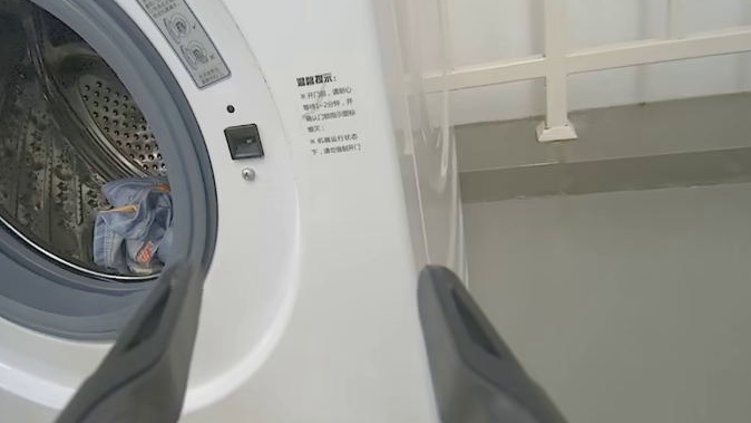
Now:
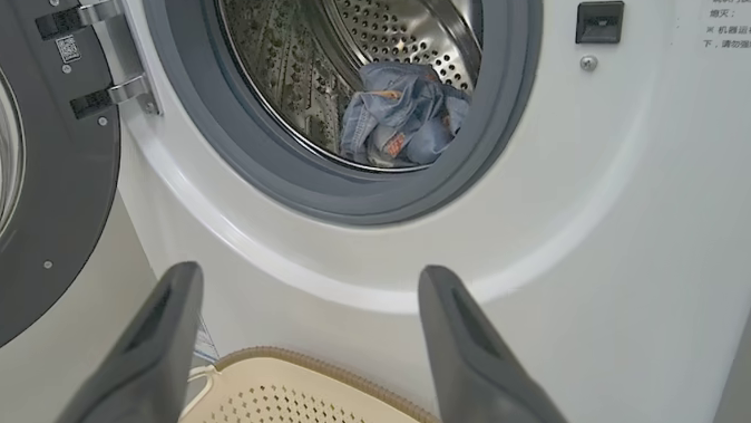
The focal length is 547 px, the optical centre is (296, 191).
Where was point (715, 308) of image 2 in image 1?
[396, 355]
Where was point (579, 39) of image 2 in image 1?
[235, 156]
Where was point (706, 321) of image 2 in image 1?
[395, 367]
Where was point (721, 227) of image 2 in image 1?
[374, 289]
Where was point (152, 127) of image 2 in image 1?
out of view
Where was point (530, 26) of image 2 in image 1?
[197, 148]
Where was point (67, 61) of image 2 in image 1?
out of view
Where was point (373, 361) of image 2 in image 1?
out of view
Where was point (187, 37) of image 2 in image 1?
out of view
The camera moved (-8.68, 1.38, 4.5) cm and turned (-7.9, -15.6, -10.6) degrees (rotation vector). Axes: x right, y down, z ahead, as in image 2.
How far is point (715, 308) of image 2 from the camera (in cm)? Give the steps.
In image 1: (396, 355)
Lens distortion: small
Without the rotation = (396, 355) rotated by (7.9, 15.6, 10.6) degrees = (527, 316)
Shift in x = 527 - 715 = -188 px
Pixels from centre = 527 - 296 = 231 px
Depth = (focal length · move right - pixels from centre · move ahead) / shift = (547 · (-8.68) - 231 · 4.5) / (-188) = (-4747.96 - 1039.5) / (-188) = -5787.46 / (-188) = 30.8 cm
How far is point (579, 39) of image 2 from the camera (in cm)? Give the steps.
In image 1: (235, 156)
Lens distortion: small
Without the rotation = (235, 156) rotated by (7.9, 15.6, 10.6) degrees = (400, 81)
Shift in x = 400 - 579 = -179 px
Pixels from centre = 400 - 296 = 104 px
Depth = (focal length · move right - pixels from centre · move ahead) / shift = (547 · (-8.68) - 104 · 4.5) / (-179) = (-4747.96 - 468) / (-179) = -5215.96 / (-179) = 29.1 cm
